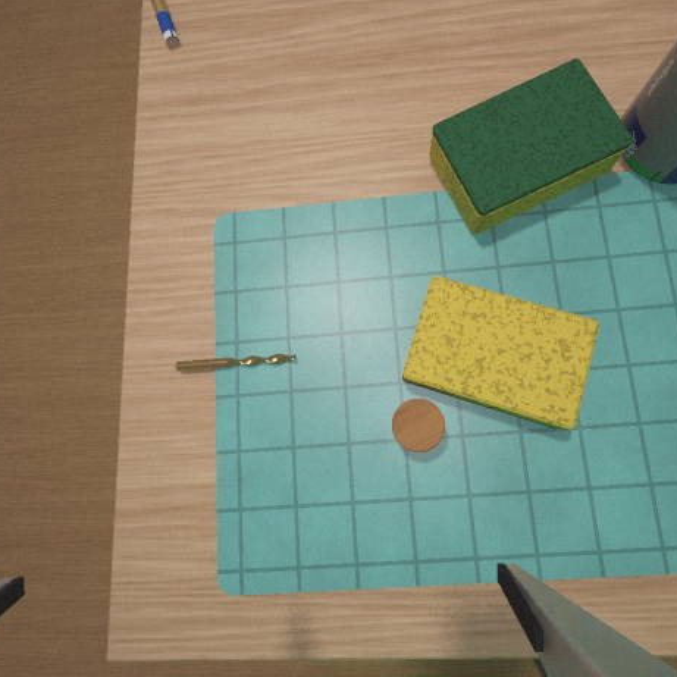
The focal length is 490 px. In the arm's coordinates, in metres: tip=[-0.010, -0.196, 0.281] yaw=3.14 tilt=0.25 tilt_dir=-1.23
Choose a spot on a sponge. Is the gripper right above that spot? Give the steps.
Sponge: pixel (501, 353)
Going straight down, the gripper lands at: (350, 477)
Error right in the image ≈ 0.093 m
Error up in the image ≈ 0.070 m
Image right, in the arm's axes = (cos(yaw), sin(yaw)) = (cos(3.14), sin(3.14)) = (-1.000, 0.002)
Image up, in the arm's axes = (-sin(yaw), cos(yaw)) = (-0.002, -1.000)
Move = error right · image right + error up · image up = 0.093 · (-1.000, 0.002) + 0.070 · (-0.002, -1.000) = (-0.093, -0.070) m
New position = tip + move = (-0.010, -0.196) + (-0.093, -0.070) = (-0.103, -0.266) m
Length of the move = √((-0.093)² + (-0.070)²) = 0.116 m
Lined up (within 0.02 m)? 0.116 ≥ 0.02, so no
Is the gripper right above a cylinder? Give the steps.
Cylinder: pixel (417, 425)
Going straight down, the gripper lands at: (350, 477)
Error right in the image ≈ 0.042 m
Error up in the image ≈ 0.031 m
Image right, in the arm's axes = (cos(yaw), sin(yaw)) = (cos(3.14), sin(3.14)) = (-1.000, 0.002)
Image up, in the arm's axes = (-sin(yaw), cos(yaw)) = (-0.002, -1.000)
Move = error right · image right + error up · image up = 0.042 · (-1.000, 0.002) + 0.031 · (-0.002, -1.000) = (-0.042, -0.031) m
New position = tip + move = (-0.010, -0.196) + (-0.042, -0.031) = (-0.052, -0.227) m
Length of the move = √((-0.042)² + (-0.031)²) = 0.052 m
Lined up (within 0.02 m)? 0.052 ≥ 0.02, so no
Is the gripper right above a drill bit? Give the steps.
Drill bit: pixel (231, 361)
Going straight down, the gripper lands at: (350, 477)
Error right in the image ≈ -0.076 m
Error up in the image ≈ 0.075 m
Image right, in the arm's axes = (cos(yaw), sin(yaw)) = (cos(3.14), sin(3.14)) = (-1.000, 0.002)
Image up, in the arm's axes = (-sin(yaw), cos(yaw)) = (-0.002, -1.000)
Move = error right · image right + error up · image up = -0.076 · (-1.000, 0.002) + 0.075 · (-0.002, -1.000) = (0.076, -0.075) m
New position = tip + move = (-0.010, -0.196) + (0.076, -0.075) = (0.066, -0.271) m
Length of the move = √(0.076² + (-0.075)²) = 0.107 m
Lined up (within 0.02 m)? 0.107 ≥ 0.02, so no
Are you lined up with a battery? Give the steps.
Battery: pixel (165, 21)
Going straight down, the gripper lands at: (350, 477)
Error right in the image ≈ -0.134 m
Error up in the image ≈ 0.340 m
Image right, in the arm's axes = (cos(yaw), sin(yaw)) = (cos(3.14), sin(3.14)) = (-1.000, 0.002)
Image up, in the arm's axes = (-sin(yaw), cos(yaw)) = (-0.002, -1.000)
Move = error right · image right + error up · image up = -0.134 · (-1.000, 0.002) + 0.340 · (-0.002, -1.000) = (0.133, -0.340) m
New position = tip + move = (-0.010, -0.196) + (0.133, -0.340) = (0.123, -0.536) m
Length of the move = √(0.133² + (-0.340)²) = 0.365 m
Lined up (within 0.02 m)? 0.365 ≥ 0.02, so no
